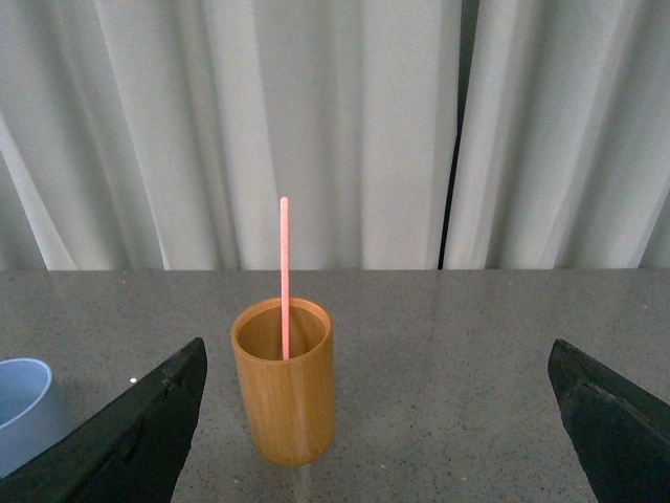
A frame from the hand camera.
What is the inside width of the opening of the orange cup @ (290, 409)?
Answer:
7 cm
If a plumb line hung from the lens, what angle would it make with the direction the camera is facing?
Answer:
61 degrees
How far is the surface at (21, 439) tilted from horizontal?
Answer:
85 degrees
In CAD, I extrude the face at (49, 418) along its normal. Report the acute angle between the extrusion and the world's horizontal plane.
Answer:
5 degrees
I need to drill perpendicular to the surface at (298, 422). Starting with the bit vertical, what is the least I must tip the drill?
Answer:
89 degrees
